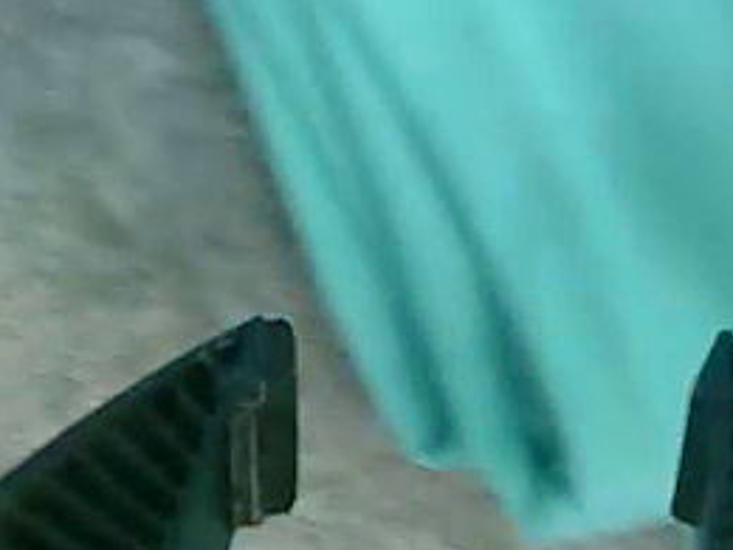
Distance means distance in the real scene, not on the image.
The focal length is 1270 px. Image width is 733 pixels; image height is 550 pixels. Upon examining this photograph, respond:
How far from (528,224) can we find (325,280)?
0.098ft

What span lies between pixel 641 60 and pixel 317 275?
2.14 inches

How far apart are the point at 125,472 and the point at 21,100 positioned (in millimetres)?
71

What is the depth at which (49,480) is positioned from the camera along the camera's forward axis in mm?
106

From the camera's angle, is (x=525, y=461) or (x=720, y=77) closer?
(x=720, y=77)

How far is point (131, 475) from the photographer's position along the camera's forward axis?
0.357ft

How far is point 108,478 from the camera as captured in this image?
108mm

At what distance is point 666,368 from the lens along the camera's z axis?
18.3cm

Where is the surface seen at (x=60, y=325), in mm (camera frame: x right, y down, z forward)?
(-45, 7, 188)

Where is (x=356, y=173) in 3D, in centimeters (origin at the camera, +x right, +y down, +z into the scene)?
(-0.1, -1.3, 16.7)

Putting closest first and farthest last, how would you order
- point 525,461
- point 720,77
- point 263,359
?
point 263,359 < point 720,77 < point 525,461

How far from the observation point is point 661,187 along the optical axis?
164 millimetres

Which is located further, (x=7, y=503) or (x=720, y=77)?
(x=720, y=77)

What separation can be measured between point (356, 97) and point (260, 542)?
8.6cm

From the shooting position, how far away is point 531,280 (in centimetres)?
17.6

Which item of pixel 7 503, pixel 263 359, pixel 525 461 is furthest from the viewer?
pixel 525 461

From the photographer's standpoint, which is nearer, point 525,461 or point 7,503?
point 7,503

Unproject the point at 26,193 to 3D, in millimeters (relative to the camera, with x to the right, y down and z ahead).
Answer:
(-46, -11, 173)

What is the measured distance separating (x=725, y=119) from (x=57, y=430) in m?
0.11

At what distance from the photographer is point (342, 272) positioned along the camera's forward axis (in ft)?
0.58

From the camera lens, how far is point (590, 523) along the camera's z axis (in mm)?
204

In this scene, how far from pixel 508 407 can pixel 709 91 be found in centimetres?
5.9

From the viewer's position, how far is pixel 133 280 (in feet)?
0.60
